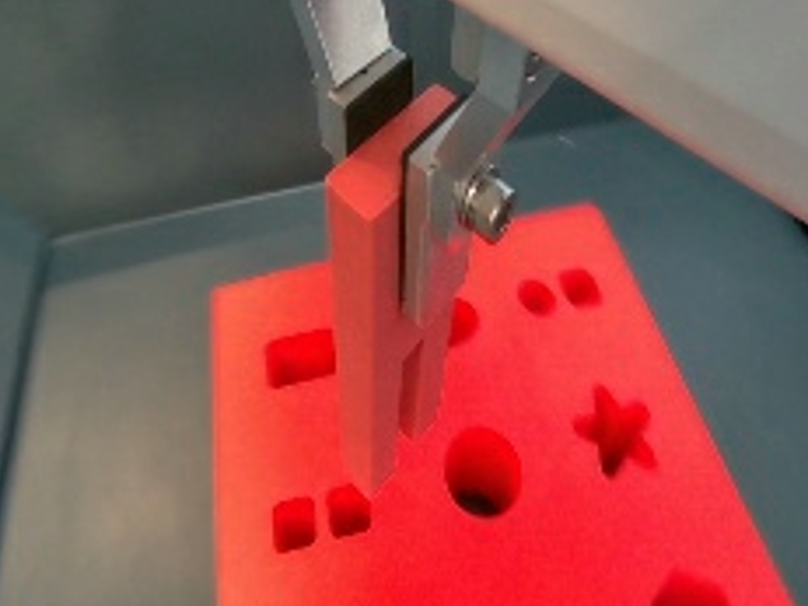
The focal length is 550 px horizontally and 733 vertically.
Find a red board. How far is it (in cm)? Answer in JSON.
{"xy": [561, 600], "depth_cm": 22.0}
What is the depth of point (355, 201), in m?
0.118
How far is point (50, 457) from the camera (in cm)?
31.7
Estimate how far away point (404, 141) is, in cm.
12.5
